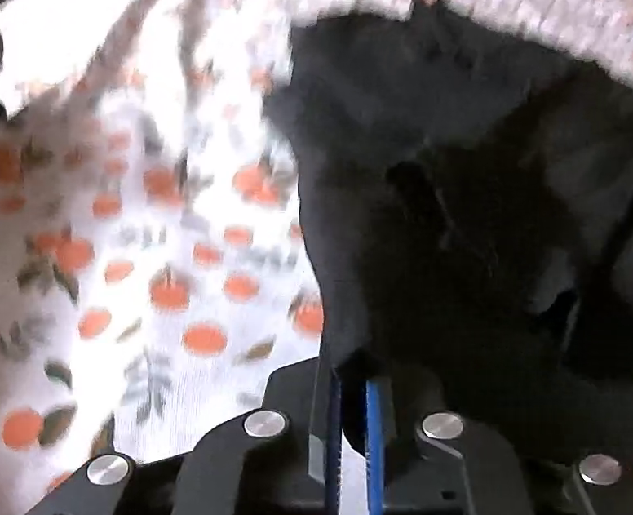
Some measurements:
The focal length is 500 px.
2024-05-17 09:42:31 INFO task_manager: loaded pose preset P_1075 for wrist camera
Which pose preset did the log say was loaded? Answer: P_1075
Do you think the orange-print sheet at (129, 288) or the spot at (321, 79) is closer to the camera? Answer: The orange-print sheet at (129, 288)
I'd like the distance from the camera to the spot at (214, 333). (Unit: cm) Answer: 24.0 cm
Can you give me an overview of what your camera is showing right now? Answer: A white cloth printed with orange fruit and grey-green leaves covers the left side, and a piece of black fabric lies on the right. My dark gripper reaches in from the bottom, with blue on its jaws and the edge of the black fabric right at them. A pale, textured surface shows along the top right.
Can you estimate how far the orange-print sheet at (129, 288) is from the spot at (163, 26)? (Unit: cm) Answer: 39.9 cm
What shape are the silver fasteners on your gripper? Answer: They look round, like flat discs.
